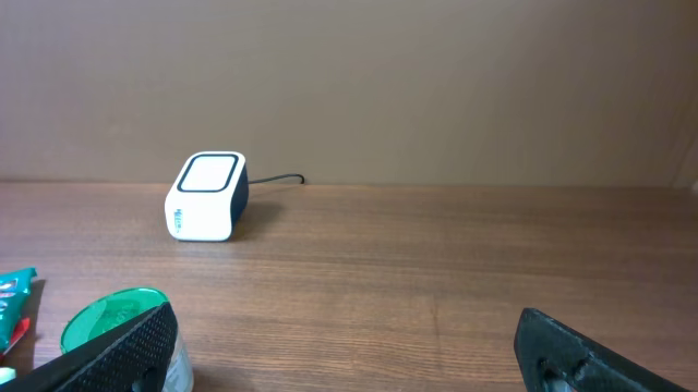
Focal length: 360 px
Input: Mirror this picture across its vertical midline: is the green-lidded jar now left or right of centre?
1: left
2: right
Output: 2
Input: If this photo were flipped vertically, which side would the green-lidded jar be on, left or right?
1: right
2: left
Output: 2
